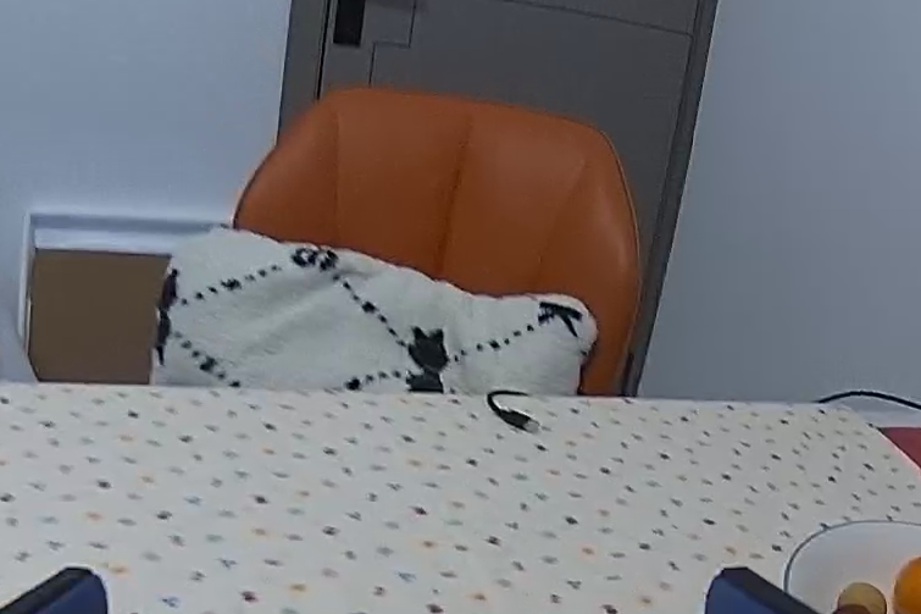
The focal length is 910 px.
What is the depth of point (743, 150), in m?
1.728
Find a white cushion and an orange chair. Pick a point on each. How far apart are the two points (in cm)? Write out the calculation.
White cushion: pixel (371, 326), depth: about 98.4 cm
Orange chair: pixel (456, 204), depth: about 110.5 cm
Gap across the image: about 18.4 cm
Depth gap = 110.5 - 98.4 = 12.1 cm
Distance = sqrt(gap across the image^2 + depth gap^2) = sqrt(18.4^2 + 12.1^2) = 22.0 cm
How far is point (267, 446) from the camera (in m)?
0.562
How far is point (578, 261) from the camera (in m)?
1.029
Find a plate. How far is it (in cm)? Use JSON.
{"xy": [837, 551], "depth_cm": 45.8}
